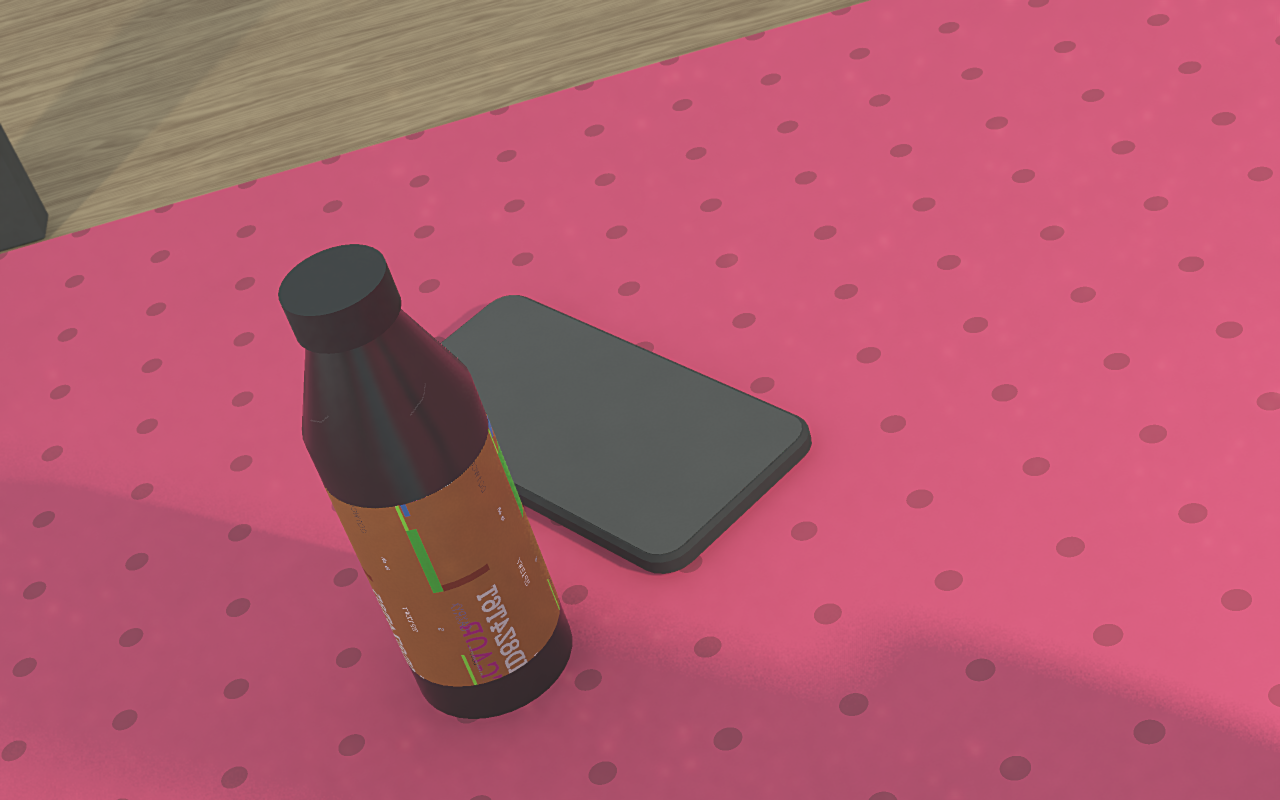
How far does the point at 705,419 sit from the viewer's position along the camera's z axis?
0.71m

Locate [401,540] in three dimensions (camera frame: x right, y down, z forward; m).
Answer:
(-0.066, 0.039, 0.596)

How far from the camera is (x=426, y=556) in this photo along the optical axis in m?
0.60

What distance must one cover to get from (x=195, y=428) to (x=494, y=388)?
4.73 inches

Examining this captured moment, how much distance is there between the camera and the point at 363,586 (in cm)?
70.1

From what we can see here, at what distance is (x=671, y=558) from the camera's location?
2.182 feet

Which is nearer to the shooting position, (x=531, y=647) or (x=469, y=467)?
(x=469, y=467)

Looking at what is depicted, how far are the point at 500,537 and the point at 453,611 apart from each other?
0.084ft

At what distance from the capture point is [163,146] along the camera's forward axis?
2332mm

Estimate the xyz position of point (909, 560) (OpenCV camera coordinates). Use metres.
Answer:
(0.081, 0.048, 0.649)

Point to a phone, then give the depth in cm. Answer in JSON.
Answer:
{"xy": [621, 433], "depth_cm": 71.4}

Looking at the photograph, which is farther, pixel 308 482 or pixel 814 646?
pixel 308 482

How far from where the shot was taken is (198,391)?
80.6cm

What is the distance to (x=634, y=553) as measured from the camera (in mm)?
671

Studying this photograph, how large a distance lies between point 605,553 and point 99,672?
171mm

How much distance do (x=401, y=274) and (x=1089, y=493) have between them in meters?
0.30

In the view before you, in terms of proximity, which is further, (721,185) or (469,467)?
(721,185)

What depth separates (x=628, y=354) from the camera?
0.74 metres
